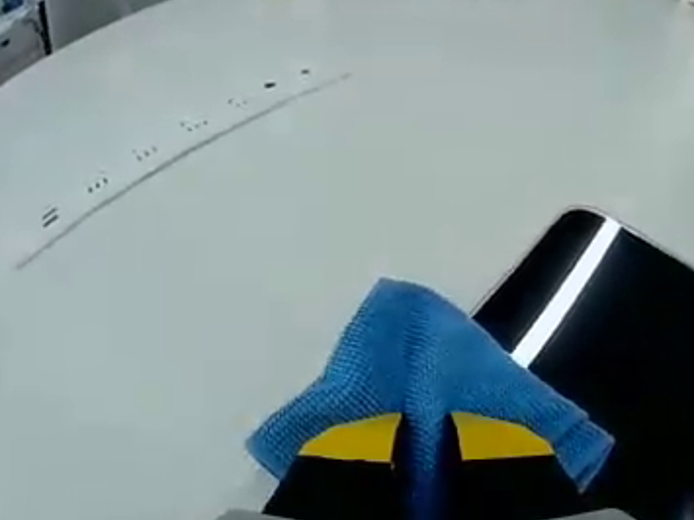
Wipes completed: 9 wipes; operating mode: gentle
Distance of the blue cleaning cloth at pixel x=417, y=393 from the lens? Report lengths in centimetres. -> 11.9
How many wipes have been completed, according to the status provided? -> 9 wipes.
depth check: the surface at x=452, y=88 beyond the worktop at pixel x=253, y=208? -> yes
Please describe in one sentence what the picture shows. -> A gripper with black and yellow fingers holds a blue cloth over a white surface, beside a glossy black object and near a long, thin line with small dark marks along it.
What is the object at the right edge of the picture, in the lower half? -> It is a flat, glossy black object with a rounded corner and a bright white reflection across it.
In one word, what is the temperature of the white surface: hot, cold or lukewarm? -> Indeterminable
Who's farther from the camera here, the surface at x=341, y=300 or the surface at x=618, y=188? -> surface at x=618, y=188
